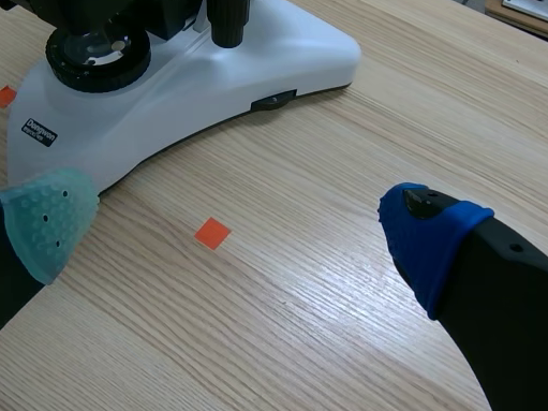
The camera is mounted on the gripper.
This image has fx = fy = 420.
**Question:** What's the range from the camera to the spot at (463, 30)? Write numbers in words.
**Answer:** forty-four centimetres

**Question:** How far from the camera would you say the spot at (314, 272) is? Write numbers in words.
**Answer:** thirty centimetres

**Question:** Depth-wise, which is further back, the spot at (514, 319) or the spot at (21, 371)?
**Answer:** the spot at (21, 371)

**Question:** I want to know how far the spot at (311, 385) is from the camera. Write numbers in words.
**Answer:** twenty-six centimetres

